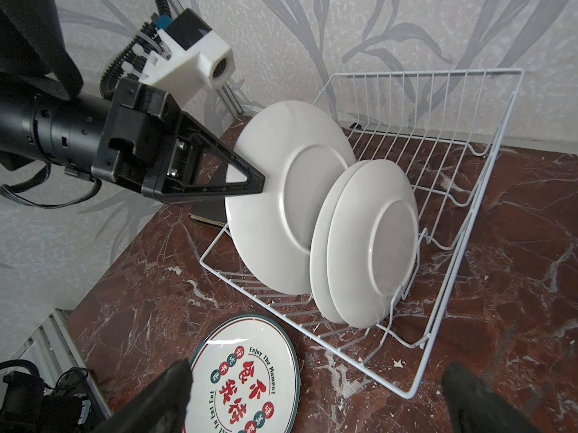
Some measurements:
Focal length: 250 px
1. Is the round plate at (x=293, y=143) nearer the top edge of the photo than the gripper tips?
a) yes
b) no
a
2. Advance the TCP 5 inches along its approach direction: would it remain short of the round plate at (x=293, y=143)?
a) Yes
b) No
a
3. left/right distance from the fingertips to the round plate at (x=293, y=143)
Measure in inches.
0.7 inches to the left
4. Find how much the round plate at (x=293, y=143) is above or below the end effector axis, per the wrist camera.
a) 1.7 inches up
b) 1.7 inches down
a
